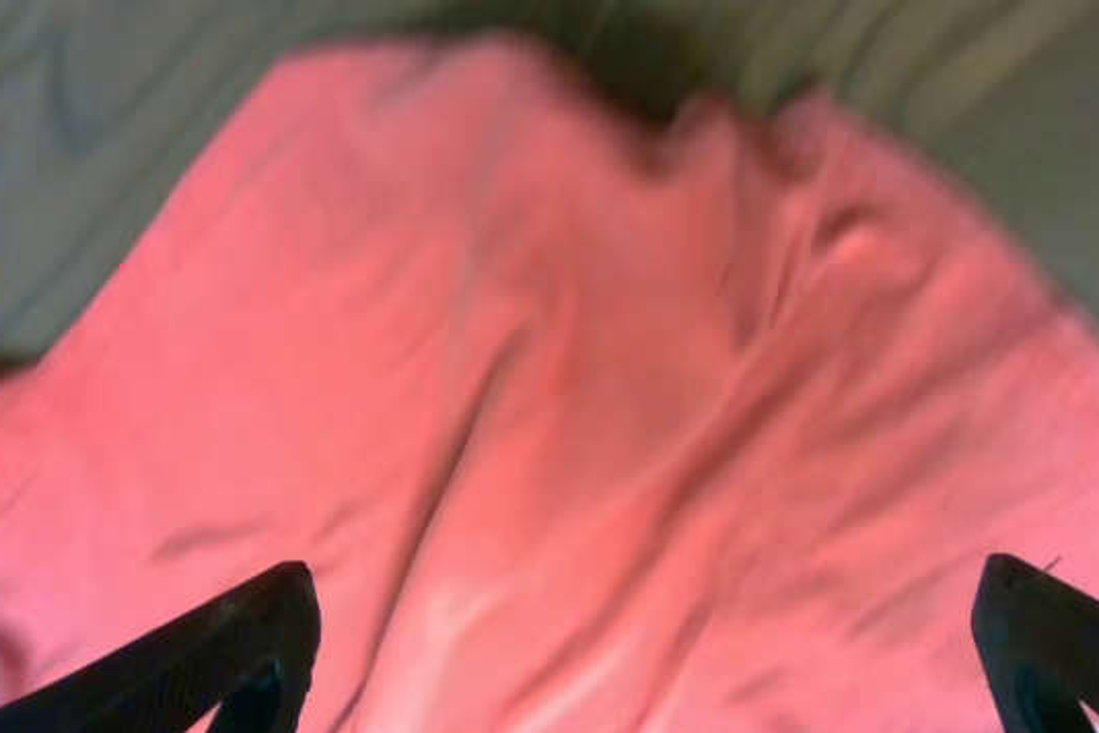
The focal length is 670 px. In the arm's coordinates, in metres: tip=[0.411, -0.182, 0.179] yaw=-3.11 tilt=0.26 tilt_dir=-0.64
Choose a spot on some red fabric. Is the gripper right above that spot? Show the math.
Red fabric: at (643, 392)
Going straight down, the gripper lands at: (737, 334)
Gap right in the picture ≈ -0.039 m
Gap up in the picture ≈ -0.028 m
Picture right, in the arm's axes = (cos(yaw), sin(yaw)) = (cos(-3.11), sin(-3.11)) = (-1.000, -0.032)
Picture up, in the arm's axes = (-sin(yaw), cos(yaw)) = (0.032, -1.000)
Move = gap right · picture right + gap up · picture up = -0.039 · (-1.000, -0.032) + (-0.028) · (0.032, -1.000) = (0.038, 0.029) m
New position = tip + move = (0.411, -0.182) + (0.038, 0.029) = (0.449, -0.153) m
Distance to move = √(0.038² + 0.029²) = 0.048 m
Lined up (within 0.02 m)? 0.048 ≥ 0.02, so no
